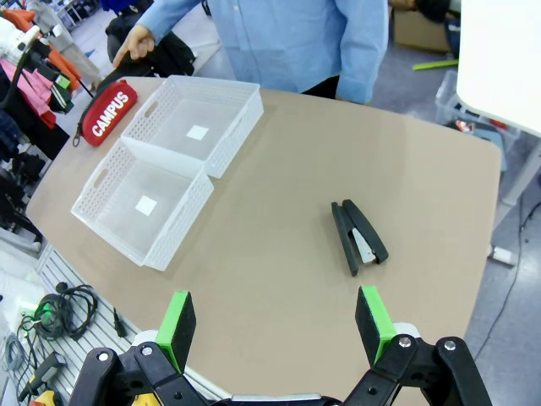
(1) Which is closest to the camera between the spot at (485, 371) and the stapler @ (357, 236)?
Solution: stapler @ (357, 236)
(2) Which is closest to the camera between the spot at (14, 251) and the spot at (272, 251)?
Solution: spot at (272, 251)
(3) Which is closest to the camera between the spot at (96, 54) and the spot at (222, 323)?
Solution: spot at (222, 323)
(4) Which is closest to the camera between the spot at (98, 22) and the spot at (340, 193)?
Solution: spot at (340, 193)
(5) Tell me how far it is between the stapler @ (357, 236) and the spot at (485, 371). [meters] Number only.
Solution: 1.175
